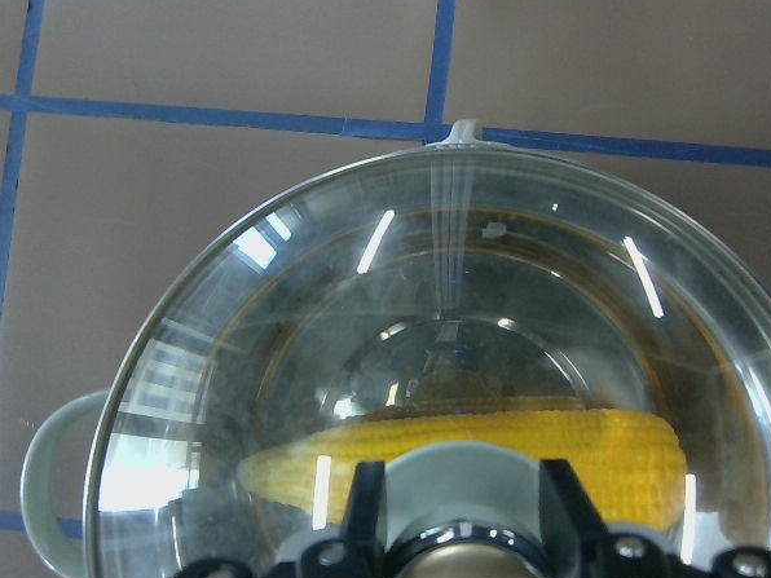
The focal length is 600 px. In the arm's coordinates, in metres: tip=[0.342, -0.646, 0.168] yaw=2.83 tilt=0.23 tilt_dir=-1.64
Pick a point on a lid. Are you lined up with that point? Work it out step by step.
Lid: at (463, 289)
Spot straight below the gripper: (462, 495)
Error right in the picture ≈ 0.004 m
Error up in the picture ≈ 0.066 m
Picture right, in the arm's axes = (cos(yaw), sin(yaw)) = (cos(2.83), sin(2.83)) = (-0.952, 0.307)
Picture up, in the arm's axes = (-sin(yaw), cos(yaw)) = (-0.307, -0.952)
Move = error right * picture right + error up * picture up = 0.004 * (-0.952, 0.307) + 0.066 * (-0.307, -0.952) = (-0.024, -0.062) m
Target = tip + move = (0.342, -0.646) + (-0.024, -0.062) = (0.318, -0.708) m
Distance to move = sqrt((-0.024)^2 + (-0.062)^2) = 0.066 m
Lined up (within 0.02 m)? 0.066 >= 0.02, so no
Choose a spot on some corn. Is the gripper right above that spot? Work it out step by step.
Corn: at (625, 455)
Spot straight below the gripper: (462, 495)
Error right in the picture ≈ 0.063 m
Error up in the picture ≈ -0.002 m
Picture right, in the arm's axes = (cos(yaw), sin(yaw)) = (cos(2.83), sin(2.83)) = (-0.952, 0.307)
Picture up, in the arm's axes = (-sin(yaw), cos(yaw)) = (-0.307, -0.952)
Move = error right * picture right + error up * picture up = 0.063 * (-0.952, 0.307) + (-0.002) * (-0.307, -0.952) = (-0.059, 0.021) m
Target = tip + move = (0.342, -0.646) + (-0.059, 0.021) = (0.283, -0.625) m
Distance to move = sqrt((-0.059)^2 + 0.021^2) = 0.063 m
Lined up (within 0.02 m)? 0.063 >= 0.02, so no
